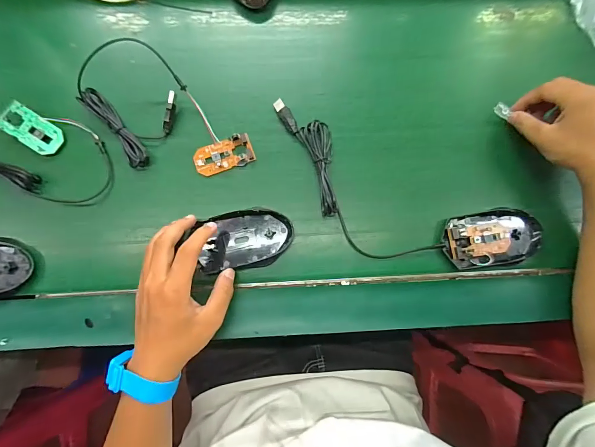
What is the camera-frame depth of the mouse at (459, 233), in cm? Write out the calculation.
Edge pixels: (275, 113), (543, 237)
Real size parallel to the image plane ≈ 33.7 cm
Apparent size = sqrt((543 - 275)^2 + (237 - 113)^2) = 295 px
Focal length ≈ 330 px
Depth = focal length * real size / apparent size = 330 * 33.7 / 295 = 37.7 cm
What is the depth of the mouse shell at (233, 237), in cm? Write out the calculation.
Edge pixels: (185, 236), (289, 220)
Real size parallel to the image plane ≈ 11.7 cm
Apparent size = sqrt((289 - 185)^2 + (236 - 220)^2) = 105 px
Depth = focal length * real size / apparent size = 330 * 11.7 / 105 = 36.8 cm
